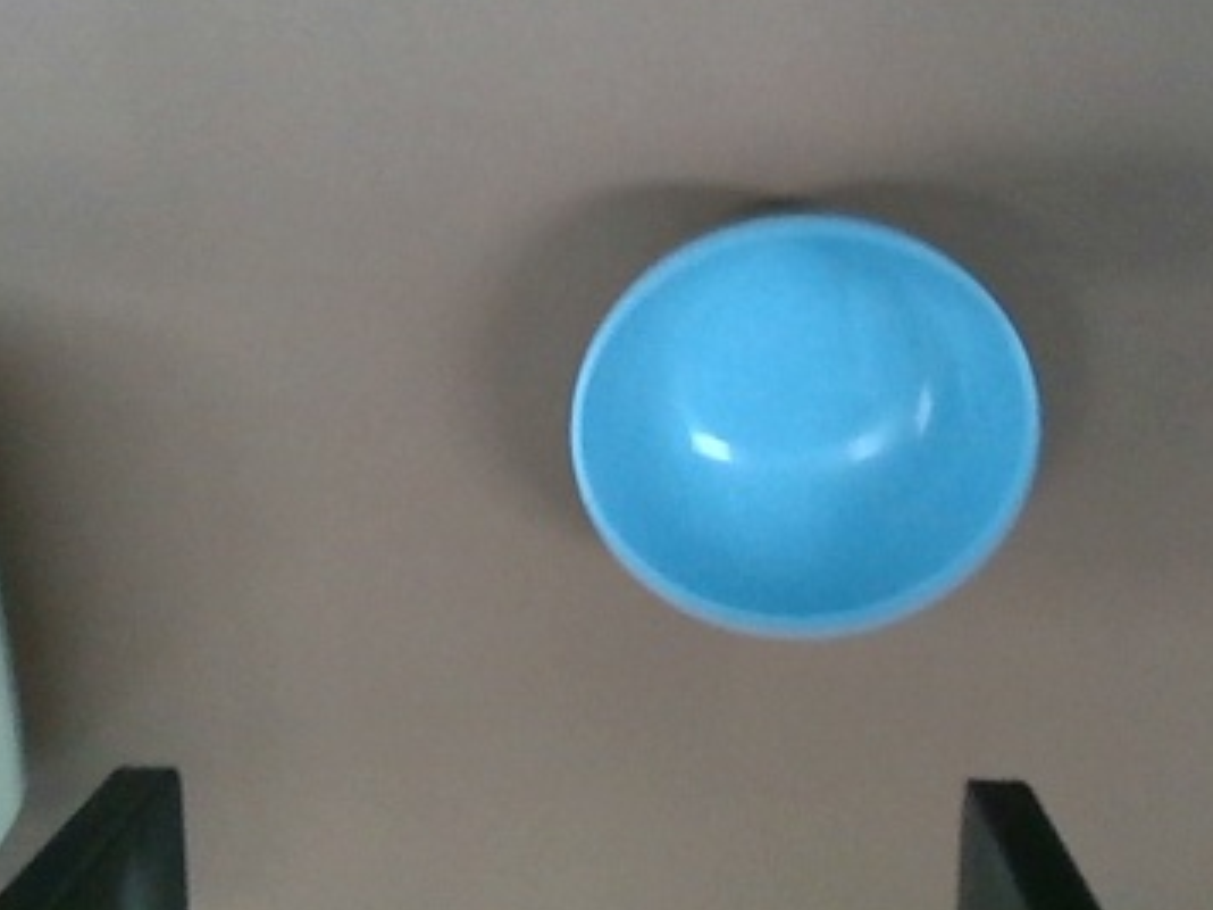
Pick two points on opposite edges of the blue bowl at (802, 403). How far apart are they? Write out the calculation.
Physical span: about 13.6 cm
Edges: (574, 426), (1037, 426)
Span in pixels = 1037 - 574 = 463 px
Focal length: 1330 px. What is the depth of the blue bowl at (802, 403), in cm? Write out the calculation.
Distance from the camera = focal length * physical span / span in pixels = 1330 * 13.6 / 463 = 39.1 cm
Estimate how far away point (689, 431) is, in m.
0.431
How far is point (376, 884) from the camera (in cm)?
54.0
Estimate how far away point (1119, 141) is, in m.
0.399
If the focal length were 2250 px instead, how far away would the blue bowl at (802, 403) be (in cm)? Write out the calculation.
Distance from the camera = focal length * physical span / span in pixels = 2250 * 13.6 / 463 = 66.1 cm
